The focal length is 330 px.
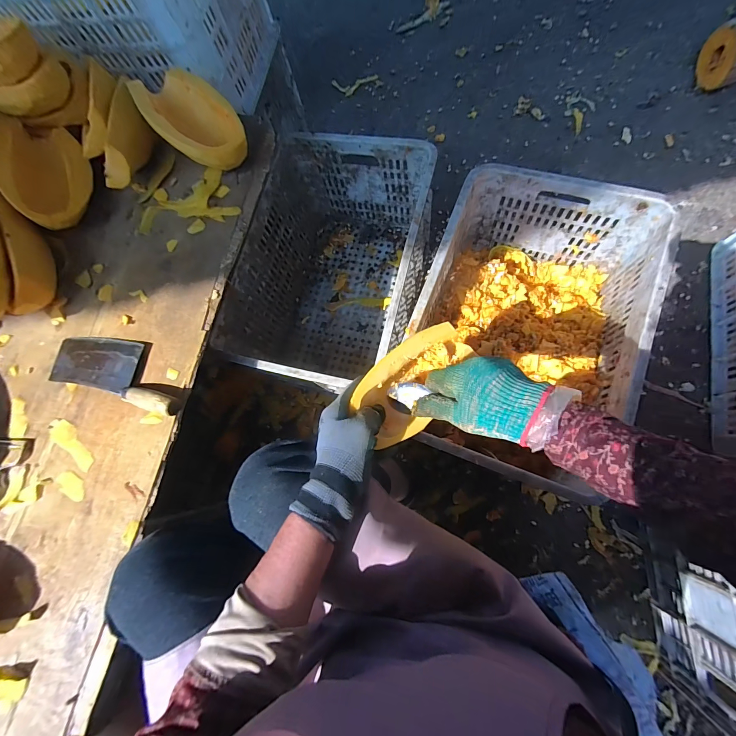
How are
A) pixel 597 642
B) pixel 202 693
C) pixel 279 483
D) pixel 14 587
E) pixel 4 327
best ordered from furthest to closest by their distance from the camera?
pixel 4 327
pixel 14 587
pixel 597 642
pixel 279 483
pixel 202 693

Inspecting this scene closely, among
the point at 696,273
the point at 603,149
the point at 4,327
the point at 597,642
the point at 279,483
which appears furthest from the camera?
the point at 603,149

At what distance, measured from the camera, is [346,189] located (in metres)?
0.802

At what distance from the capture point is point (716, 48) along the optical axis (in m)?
0.790

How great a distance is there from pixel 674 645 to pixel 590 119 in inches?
45.80

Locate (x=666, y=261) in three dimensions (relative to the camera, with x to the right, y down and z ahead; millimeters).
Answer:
(465, -166, 521)

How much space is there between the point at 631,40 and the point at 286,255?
3.636 feet

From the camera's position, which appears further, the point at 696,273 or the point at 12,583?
the point at 696,273

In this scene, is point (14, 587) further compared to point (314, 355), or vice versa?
point (314, 355)

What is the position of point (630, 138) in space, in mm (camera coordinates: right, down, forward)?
(669, -584, 850)

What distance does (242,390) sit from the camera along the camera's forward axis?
841 millimetres

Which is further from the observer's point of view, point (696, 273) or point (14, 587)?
point (696, 273)

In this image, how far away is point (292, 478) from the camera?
36.6cm

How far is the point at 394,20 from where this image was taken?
1059 mm

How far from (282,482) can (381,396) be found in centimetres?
14.4

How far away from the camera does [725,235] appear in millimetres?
754

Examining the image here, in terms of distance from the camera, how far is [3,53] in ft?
1.478

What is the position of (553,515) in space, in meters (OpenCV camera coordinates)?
(0.385, 0.305, 0.691)

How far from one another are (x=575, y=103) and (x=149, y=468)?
4.214 ft

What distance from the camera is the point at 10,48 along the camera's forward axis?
45.3 centimetres

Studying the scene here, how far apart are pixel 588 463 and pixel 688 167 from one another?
38.77 inches

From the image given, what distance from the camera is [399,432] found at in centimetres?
38.5

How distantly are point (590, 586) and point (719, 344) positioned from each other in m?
0.569
